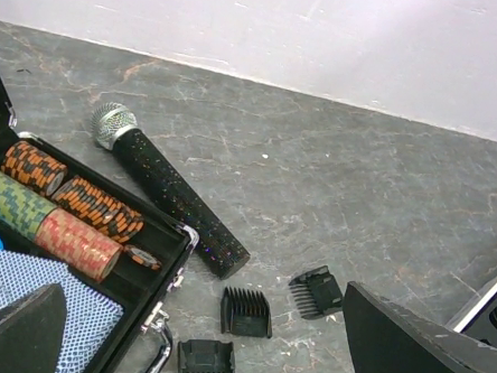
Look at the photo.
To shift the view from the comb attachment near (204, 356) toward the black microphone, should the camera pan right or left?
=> left
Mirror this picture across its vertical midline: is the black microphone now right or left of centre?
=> right
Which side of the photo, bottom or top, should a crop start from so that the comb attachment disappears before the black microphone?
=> bottom
